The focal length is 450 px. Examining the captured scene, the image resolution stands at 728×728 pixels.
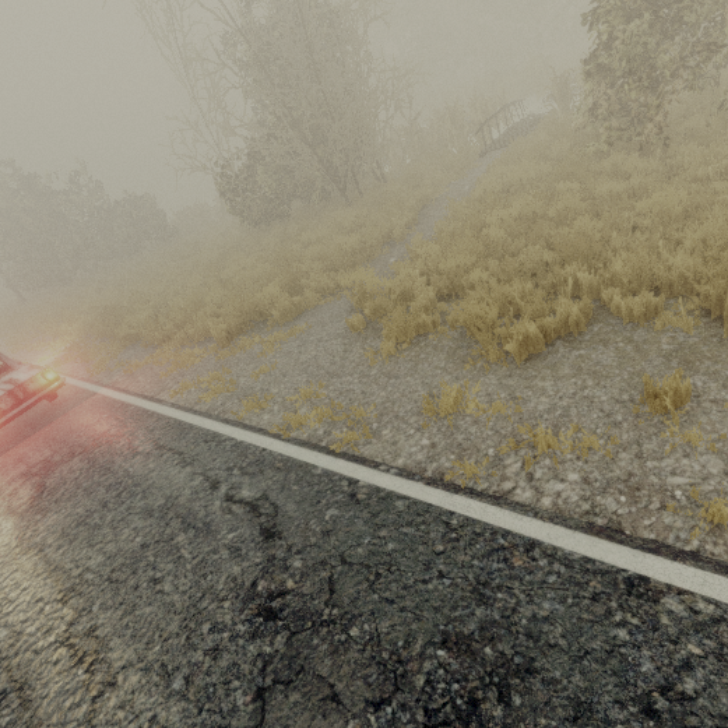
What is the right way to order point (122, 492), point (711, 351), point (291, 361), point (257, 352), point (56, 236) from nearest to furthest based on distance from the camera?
point (711, 351)
point (122, 492)
point (291, 361)
point (257, 352)
point (56, 236)

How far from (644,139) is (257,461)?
9897 millimetres

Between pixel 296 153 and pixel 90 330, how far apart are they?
931 centimetres

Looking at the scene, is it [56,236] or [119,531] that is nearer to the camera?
[119,531]

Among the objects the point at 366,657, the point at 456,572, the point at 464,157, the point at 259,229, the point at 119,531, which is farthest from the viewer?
the point at 259,229

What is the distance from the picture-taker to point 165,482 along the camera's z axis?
17.8ft

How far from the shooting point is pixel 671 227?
5.84 metres

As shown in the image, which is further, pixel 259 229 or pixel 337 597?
pixel 259 229

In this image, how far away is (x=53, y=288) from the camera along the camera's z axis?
29.6 meters

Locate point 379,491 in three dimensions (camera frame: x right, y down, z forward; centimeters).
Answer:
(15, 116, 398)

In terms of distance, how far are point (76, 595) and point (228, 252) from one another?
13.8m

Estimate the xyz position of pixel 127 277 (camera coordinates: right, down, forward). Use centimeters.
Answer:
(-1078, -391, 2162)

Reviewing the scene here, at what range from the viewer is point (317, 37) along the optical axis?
15967 millimetres

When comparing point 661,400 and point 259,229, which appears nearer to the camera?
point 661,400

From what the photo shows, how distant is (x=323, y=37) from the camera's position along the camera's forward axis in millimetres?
15559

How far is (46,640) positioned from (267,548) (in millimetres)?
2046

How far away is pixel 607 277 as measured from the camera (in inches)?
220

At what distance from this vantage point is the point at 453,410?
474 centimetres

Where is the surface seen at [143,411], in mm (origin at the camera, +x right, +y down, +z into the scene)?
(-3674, 822, 7722)

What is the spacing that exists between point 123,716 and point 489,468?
322 centimetres

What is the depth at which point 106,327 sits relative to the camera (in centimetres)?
1428

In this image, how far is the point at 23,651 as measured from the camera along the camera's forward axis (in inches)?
153
